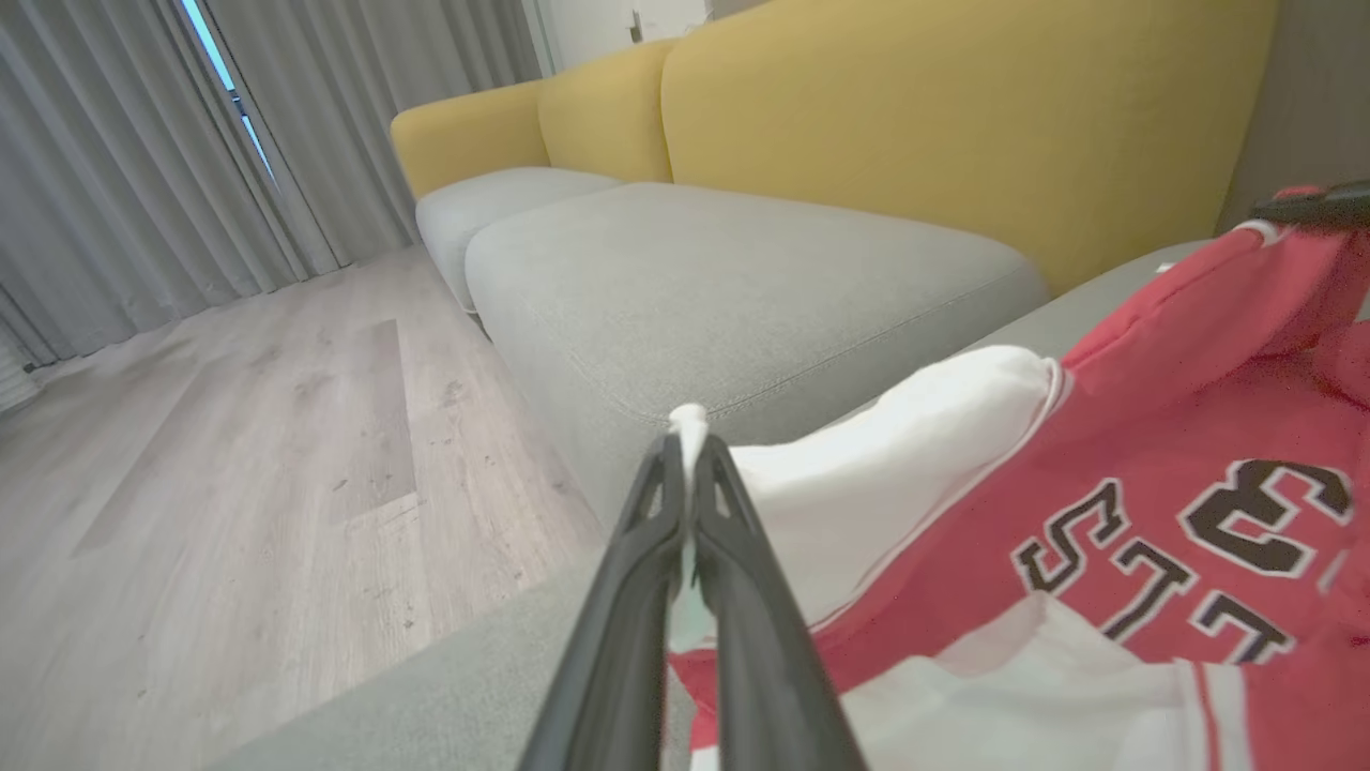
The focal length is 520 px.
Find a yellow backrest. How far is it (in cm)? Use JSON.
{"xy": [1020, 121], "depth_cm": 60.6}
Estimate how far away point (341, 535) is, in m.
0.915
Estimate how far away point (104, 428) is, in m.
1.553
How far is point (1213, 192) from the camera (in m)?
0.628
